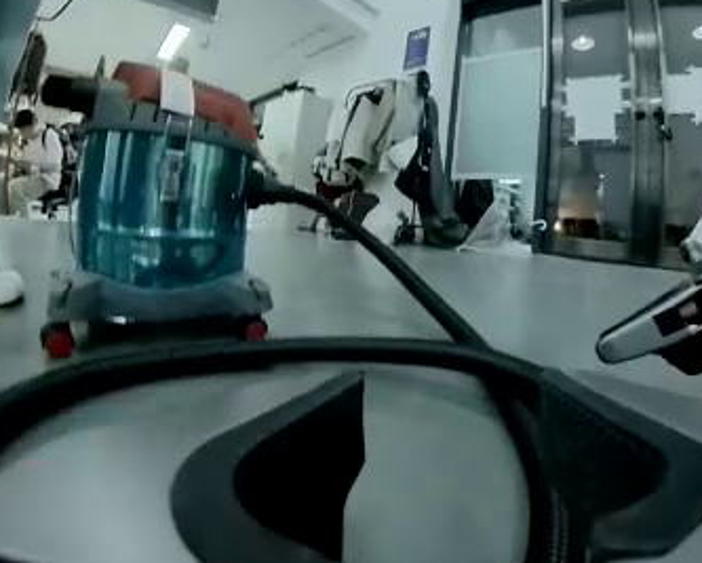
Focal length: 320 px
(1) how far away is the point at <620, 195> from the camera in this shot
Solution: 170.2 centimeters
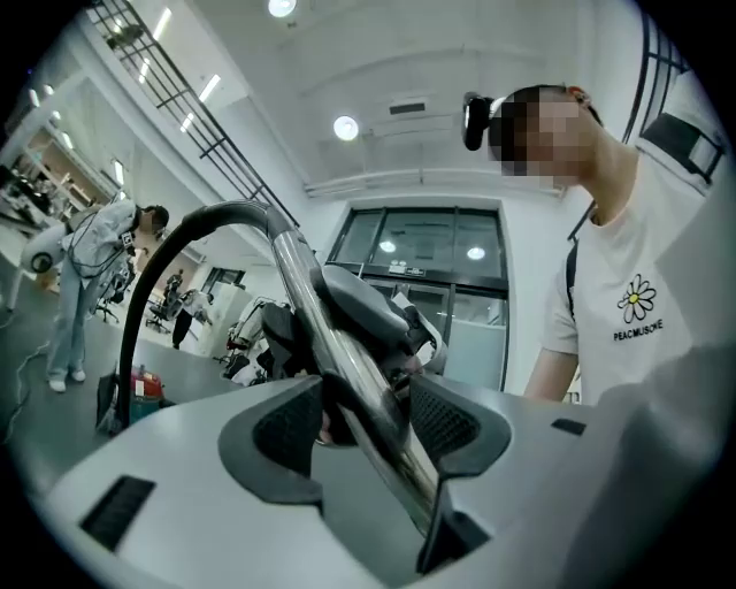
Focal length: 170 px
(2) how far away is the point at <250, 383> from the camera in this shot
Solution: 225.6 centimeters
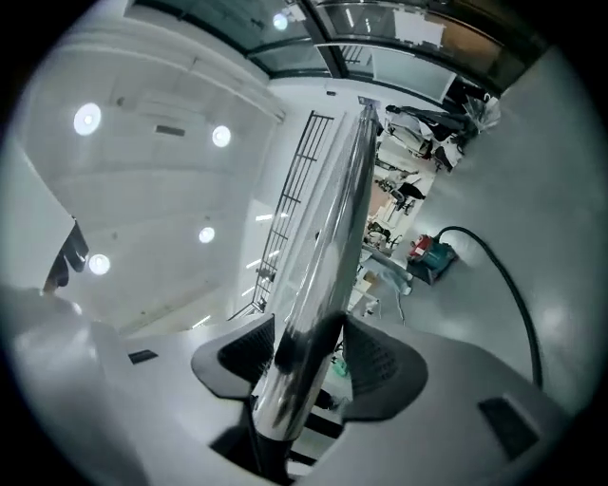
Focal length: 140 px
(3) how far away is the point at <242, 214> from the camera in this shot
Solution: 515.4 centimeters
